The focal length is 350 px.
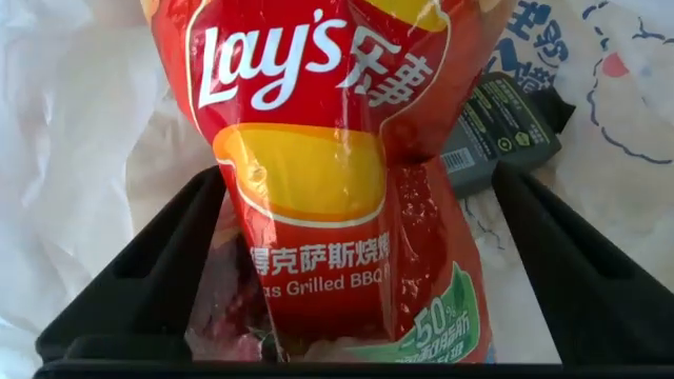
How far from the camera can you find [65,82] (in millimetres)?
205

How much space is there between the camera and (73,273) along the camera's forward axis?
6.49 inches

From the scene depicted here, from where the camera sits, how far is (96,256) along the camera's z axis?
0.542 feet

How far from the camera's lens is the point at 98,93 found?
0.20 meters

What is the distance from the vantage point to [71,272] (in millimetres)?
165
